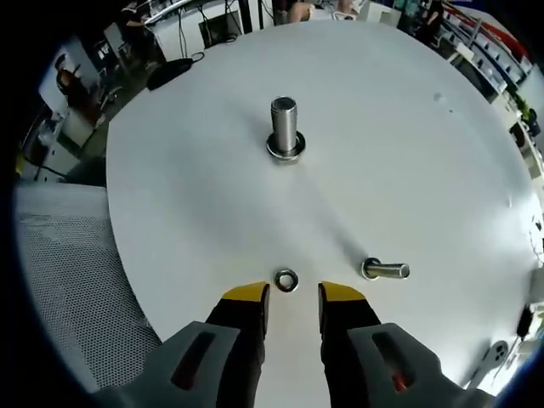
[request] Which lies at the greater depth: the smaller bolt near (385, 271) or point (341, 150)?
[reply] Point (341, 150) is further away.
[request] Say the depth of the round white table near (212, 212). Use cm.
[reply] About 15.9 cm.
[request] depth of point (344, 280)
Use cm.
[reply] It's about 13.8 cm away.
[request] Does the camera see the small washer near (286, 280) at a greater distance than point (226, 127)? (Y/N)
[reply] N.
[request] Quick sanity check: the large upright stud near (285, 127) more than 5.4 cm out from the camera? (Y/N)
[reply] Y.
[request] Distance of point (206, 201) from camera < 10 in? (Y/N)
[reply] Y.
